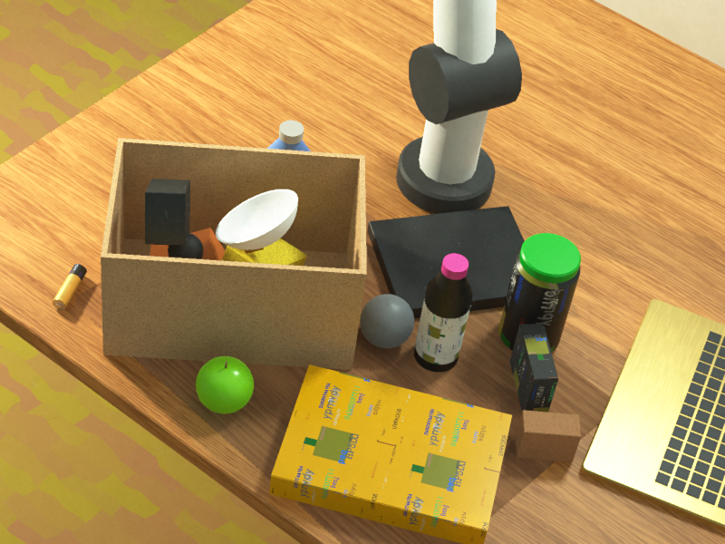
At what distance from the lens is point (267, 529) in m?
2.441

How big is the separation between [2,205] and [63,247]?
11.2 cm

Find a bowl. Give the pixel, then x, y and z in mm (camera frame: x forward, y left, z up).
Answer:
(258, 220), at (1866, 125, 62)

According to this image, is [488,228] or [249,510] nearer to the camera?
[488,228]

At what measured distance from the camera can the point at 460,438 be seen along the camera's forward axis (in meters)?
1.782

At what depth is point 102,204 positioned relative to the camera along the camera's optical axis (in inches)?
79.96

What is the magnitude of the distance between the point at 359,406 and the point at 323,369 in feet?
0.221

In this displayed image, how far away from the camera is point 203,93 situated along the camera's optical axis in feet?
7.231

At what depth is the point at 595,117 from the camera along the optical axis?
7.412ft

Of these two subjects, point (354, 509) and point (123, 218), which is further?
point (123, 218)

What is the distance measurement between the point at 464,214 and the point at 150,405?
0.513 m

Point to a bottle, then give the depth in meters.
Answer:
(444, 315), 1.818 meters

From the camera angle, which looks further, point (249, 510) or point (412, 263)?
point (249, 510)

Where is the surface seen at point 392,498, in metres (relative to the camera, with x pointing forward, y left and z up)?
(1.714, -0.034, -0.251)

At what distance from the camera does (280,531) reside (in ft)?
8.010

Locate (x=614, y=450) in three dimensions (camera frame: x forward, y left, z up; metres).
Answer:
(1.823, -0.298, -0.210)

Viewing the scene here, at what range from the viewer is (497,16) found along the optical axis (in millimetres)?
2402

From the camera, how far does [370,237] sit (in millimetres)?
2035

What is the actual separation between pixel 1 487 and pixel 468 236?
35.74 inches
